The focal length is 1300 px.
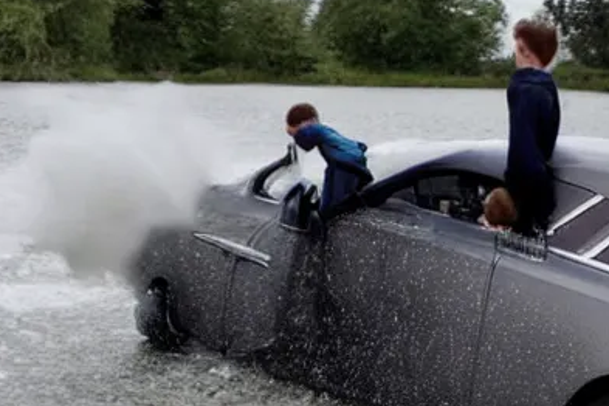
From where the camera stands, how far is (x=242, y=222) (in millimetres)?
7882

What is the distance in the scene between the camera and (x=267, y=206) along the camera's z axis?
782 centimetres

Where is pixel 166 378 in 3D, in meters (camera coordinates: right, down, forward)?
(-0.85, 1.08, 7.95)

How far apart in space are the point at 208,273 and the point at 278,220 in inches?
30.0

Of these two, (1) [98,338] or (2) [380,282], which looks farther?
(1) [98,338]

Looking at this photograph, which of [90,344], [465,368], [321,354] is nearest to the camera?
[465,368]

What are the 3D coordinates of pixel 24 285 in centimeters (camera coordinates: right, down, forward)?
(-241, 71, 1121)

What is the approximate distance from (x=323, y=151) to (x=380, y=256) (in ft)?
2.93

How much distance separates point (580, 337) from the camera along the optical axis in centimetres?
533

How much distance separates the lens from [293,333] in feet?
24.0

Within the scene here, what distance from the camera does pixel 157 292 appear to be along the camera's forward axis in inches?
338

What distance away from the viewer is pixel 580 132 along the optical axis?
42.3 meters

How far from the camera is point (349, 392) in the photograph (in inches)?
272

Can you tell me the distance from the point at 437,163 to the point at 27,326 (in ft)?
13.4

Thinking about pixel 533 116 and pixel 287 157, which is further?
pixel 287 157

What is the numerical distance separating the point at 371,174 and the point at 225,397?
1550mm

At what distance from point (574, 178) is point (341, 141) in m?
1.73

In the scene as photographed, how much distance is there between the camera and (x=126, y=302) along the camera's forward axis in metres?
10.6

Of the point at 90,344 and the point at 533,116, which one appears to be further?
the point at 90,344

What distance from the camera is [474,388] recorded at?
5.90 meters

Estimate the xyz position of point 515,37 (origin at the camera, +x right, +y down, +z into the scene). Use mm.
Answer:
(1050, -821, 6520)

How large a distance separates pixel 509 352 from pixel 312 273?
5.60 ft

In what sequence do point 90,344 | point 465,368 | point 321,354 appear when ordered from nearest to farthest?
point 465,368, point 321,354, point 90,344
